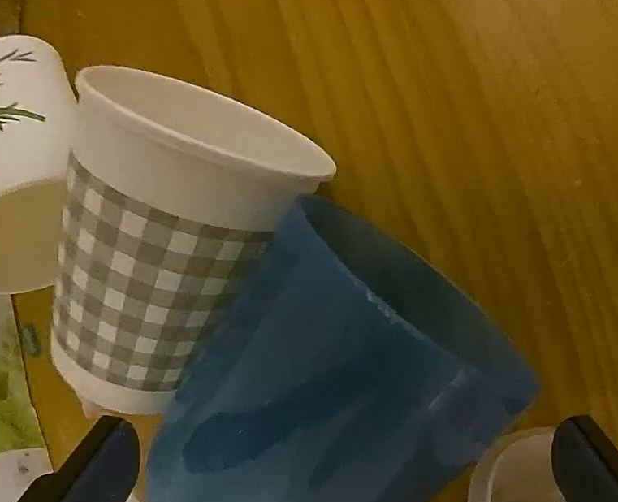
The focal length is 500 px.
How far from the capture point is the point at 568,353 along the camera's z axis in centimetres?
13.6

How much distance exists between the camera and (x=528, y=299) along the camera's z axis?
0.141m

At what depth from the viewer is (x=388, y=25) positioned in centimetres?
15.7

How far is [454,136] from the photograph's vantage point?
0.150 meters
